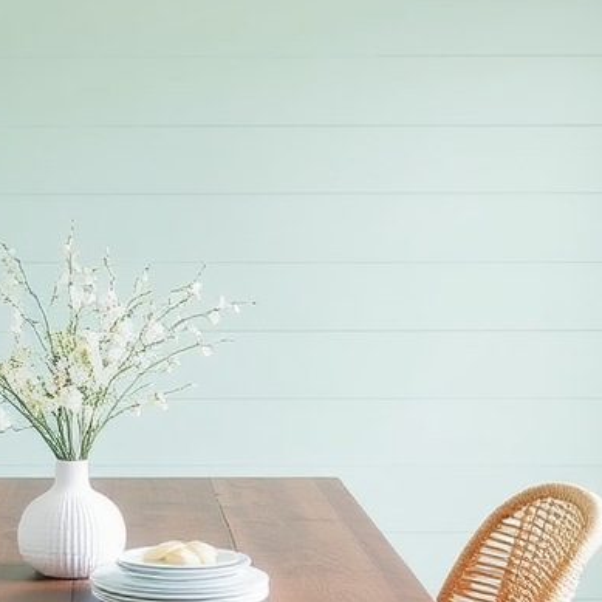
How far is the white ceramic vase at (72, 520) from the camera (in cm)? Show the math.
Edges: (71, 461), (71, 579)
Actual span ~ 20.3 cm
Span in the image = 579 - 461 = 118 px
Focal length ~ 1890 px
Depth = focal length * actual span / span in the image = 1890 * 20.3 / 118 = 325.1 cm
